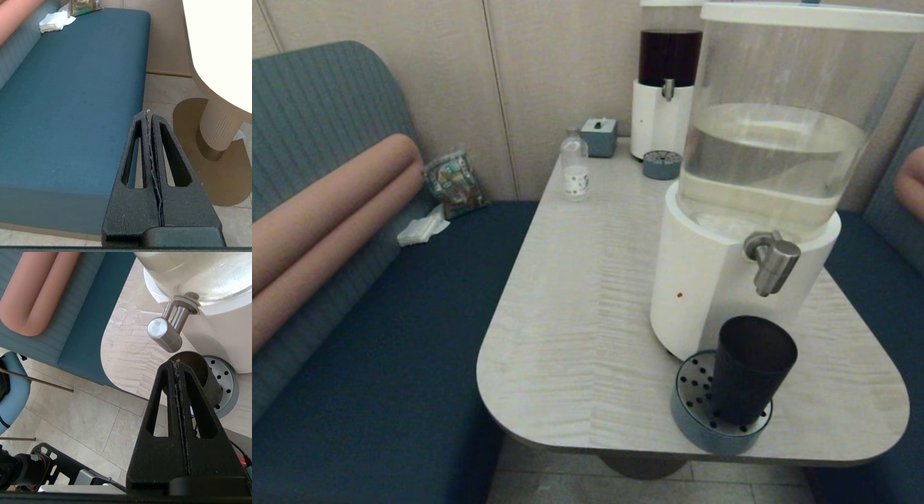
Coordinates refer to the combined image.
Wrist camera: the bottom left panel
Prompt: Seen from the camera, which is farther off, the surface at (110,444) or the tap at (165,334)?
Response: The surface at (110,444).

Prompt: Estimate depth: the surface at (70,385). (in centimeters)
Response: 190.7 cm.

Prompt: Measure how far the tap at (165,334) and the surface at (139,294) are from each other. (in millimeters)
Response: 458 mm.

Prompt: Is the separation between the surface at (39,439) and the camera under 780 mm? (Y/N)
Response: N.

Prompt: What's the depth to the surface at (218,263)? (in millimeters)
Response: 202 mm.

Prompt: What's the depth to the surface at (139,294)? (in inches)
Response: 25.6 in.

